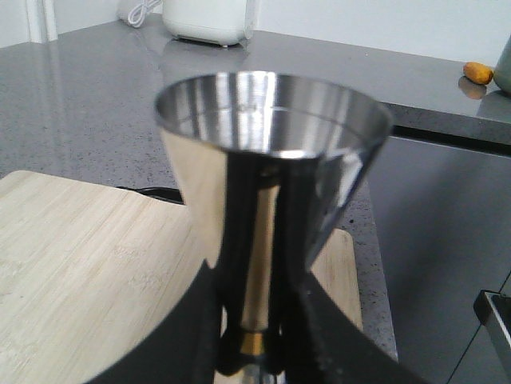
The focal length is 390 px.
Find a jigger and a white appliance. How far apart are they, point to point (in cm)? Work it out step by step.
Jigger: pixel (252, 176), depth ≈ 6.4 cm
White appliance: pixel (217, 22), depth ≈ 89.9 cm
Difference in the image plane ≈ 36.0 cm
Depth difference = 89.9 − 6.4 = 83.5 cm
Distance = √(difference in the image plane² + depth difference²) = √(36.0² + 83.5²) = 90.9 cm
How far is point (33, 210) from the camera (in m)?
0.28
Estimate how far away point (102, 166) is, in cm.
38.7
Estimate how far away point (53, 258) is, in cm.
24.3
